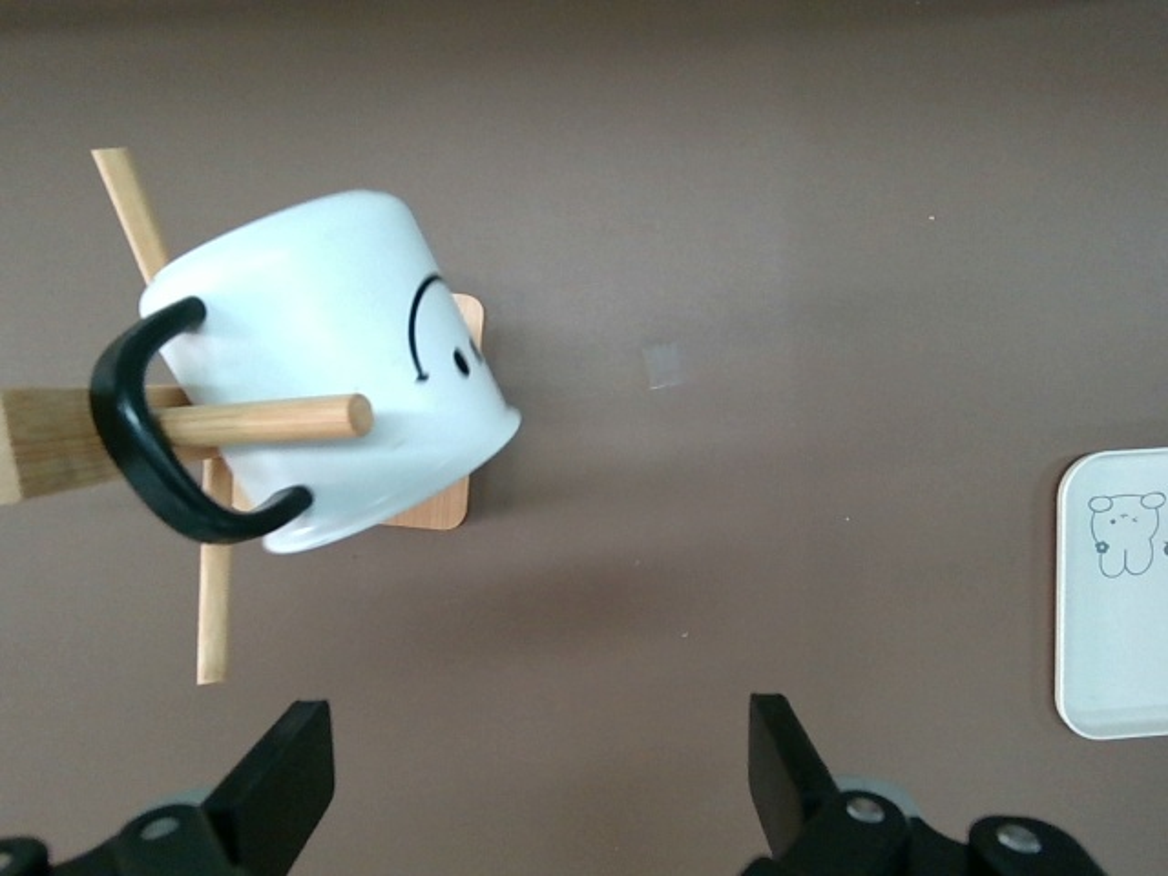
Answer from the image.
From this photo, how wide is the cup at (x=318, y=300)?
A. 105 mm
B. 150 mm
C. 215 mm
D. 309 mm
A

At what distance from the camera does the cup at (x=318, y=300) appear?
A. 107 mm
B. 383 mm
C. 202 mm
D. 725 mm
C

